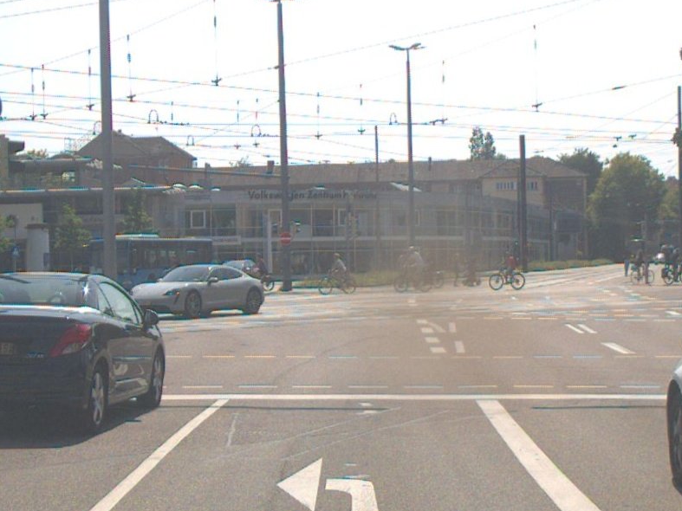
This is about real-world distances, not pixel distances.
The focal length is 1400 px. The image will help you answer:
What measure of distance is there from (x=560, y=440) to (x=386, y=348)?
1387 cm

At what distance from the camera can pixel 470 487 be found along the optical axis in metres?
9.63

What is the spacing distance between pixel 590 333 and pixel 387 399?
1536 cm

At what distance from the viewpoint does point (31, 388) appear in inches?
470

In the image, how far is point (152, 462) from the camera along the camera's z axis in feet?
34.9

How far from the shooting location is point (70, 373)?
11990 mm

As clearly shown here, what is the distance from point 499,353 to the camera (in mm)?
24362

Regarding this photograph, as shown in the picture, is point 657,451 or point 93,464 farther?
point 657,451

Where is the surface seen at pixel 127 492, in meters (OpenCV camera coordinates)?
(-1.40, 1.49, 9.16)

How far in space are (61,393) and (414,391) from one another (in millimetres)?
5881

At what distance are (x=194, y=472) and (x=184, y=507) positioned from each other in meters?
1.44

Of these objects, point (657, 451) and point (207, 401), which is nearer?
point (657, 451)

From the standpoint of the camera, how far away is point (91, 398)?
12.1m

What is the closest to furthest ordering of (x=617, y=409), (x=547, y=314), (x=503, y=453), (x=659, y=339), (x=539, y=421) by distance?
(x=503, y=453) < (x=539, y=421) < (x=617, y=409) < (x=659, y=339) < (x=547, y=314)

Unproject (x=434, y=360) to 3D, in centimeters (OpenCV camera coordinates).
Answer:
(149, 161, 2258)

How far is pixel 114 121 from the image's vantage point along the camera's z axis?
2676 centimetres

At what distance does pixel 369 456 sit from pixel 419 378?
770 cm

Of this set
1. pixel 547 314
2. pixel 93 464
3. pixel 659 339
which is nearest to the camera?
pixel 93 464

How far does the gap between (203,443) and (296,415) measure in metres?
2.58

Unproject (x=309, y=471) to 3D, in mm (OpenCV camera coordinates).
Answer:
(-231, 1517, 10300)

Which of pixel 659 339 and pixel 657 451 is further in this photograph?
pixel 659 339

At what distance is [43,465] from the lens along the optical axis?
34.5 feet

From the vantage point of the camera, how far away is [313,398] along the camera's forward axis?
52.4 feet
